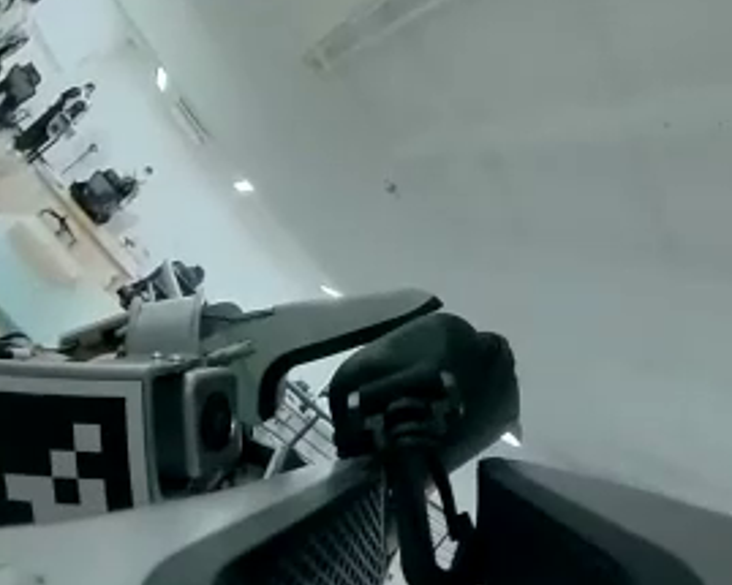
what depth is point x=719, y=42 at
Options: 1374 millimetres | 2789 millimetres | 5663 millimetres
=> 1374 millimetres
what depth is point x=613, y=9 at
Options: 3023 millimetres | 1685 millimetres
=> 1685 millimetres
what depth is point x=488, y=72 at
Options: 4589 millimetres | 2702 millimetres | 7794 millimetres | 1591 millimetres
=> 2702 millimetres
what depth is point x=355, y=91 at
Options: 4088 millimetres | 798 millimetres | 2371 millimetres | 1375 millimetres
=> 4088 millimetres
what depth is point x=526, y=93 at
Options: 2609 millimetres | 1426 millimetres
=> 2609 millimetres
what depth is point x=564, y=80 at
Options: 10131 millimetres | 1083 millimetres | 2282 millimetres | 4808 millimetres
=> 2282 millimetres
